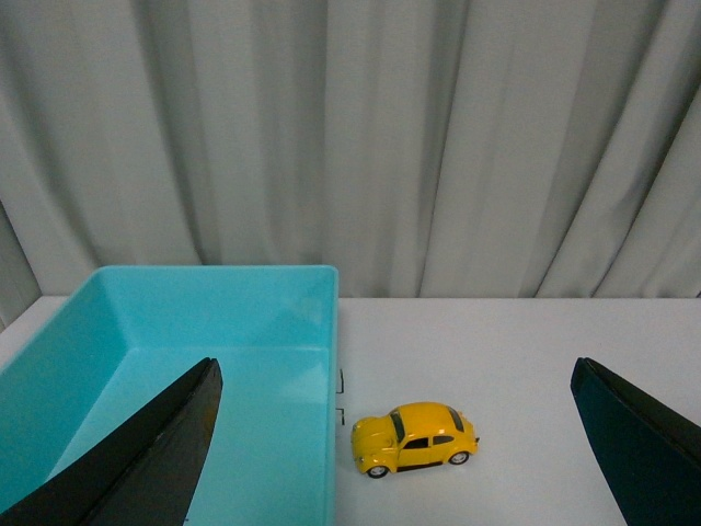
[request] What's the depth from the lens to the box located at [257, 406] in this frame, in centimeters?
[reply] Looks like 41.4 centimeters.
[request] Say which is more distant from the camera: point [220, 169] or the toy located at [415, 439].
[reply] My answer is point [220, 169].
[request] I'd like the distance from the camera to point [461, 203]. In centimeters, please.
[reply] Point [461, 203] sits about 48.5 centimeters away.
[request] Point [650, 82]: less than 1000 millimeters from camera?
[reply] Yes
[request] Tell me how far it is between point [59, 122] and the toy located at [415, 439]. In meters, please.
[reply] Around 0.461 meters, point to point.
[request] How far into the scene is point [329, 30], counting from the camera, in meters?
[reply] Roughly 0.390 meters from the viewpoint.
